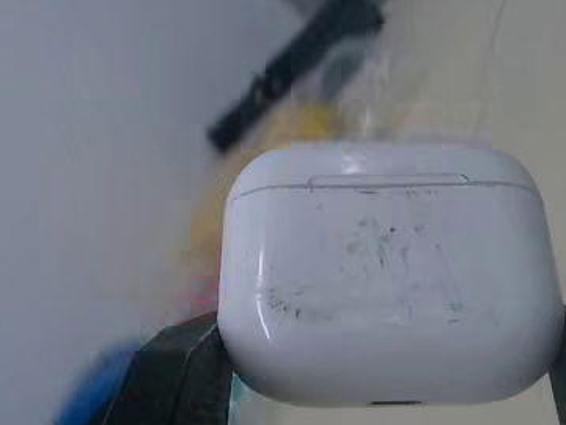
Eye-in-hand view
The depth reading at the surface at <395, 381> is 8 cm.
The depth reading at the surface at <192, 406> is 7 cm.
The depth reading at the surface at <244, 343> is 9 cm.
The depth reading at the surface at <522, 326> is 8 cm.
